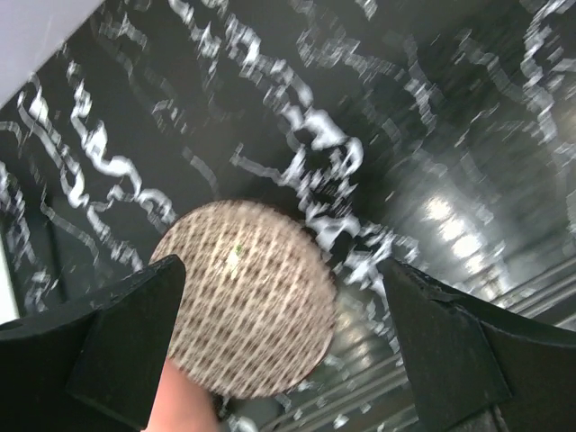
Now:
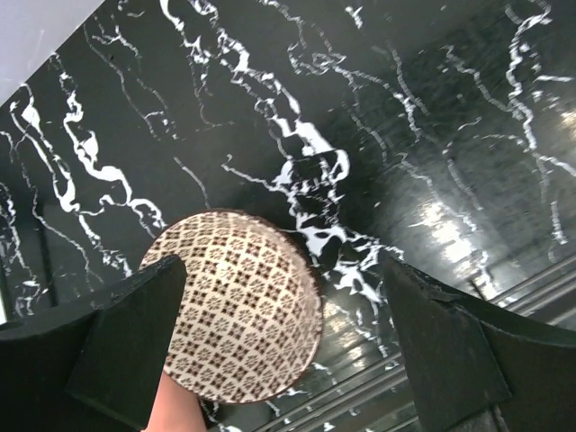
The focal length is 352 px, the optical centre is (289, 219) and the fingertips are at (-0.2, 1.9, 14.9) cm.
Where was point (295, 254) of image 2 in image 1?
[305, 248]
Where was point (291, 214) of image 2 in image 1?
[300, 209]
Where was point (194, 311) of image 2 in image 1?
[204, 306]
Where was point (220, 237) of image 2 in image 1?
[229, 231]
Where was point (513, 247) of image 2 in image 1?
[527, 241]
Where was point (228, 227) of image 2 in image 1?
[237, 221]
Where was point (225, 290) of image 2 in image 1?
[234, 285]
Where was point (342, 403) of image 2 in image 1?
[353, 399]
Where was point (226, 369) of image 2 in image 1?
[236, 364]
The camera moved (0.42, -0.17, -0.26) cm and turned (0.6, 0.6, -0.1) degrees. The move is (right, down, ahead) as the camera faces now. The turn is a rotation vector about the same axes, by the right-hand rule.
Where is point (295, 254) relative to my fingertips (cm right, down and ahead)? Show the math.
Match in image 1: (305, 248)
Lens distortion: small
With the camera's turn undone = (305, 248) rotated by (-0.6, -0.6, 0.1) degrees = (301, 252)
Disparity in x = 301 - 295 = 6 px, too small to triangulate
Depth ≈ 19.9 cm
Right of the camera = (x - centre x) · depth / focal length = (295 - 289) · 19.9 / 352 = 0.3 cm
Down from the camera = (y - centre y) · depth / focal length = (254 - 219) · 19.9 / 352 = 2.0 cm
Offset = (right, down, depth) - fingertips = (0.3, 2.0, 19.9) - (-0.2, 1.9, 14.9) = (0.5, 0.1, 5.0) cm
If I closed now, would that point be between the fingertips? no
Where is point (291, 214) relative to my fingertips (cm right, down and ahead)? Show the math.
Match in image 1: (300, 209)
Lens distortion: small
With the camera's turn undone = (300, 209) rotated by (-0.6, -0.6, 0.1) degrees = (296, 213)
Disparity in x = 296 - 291 = 5 px, too small to triangulate
Depth ≈ 25.2 cm
Right of the camera = (x - centre x) · depth / focal length = (291 - 289) · 25.2 / 352 = 0.1 cm
Down from the camera = (y - centre y) · depth / focal length = (214 - 219) · 25.2 / 352 = -0.4 cm
Offset = (right, down, depth) - fingertips = (0.1, -0.4, 25.2) - (-0.2, 1.9, 14.9) = (0.3, -2.3, 10.3) cm
If I closed now, would that point be between the fingertips? no
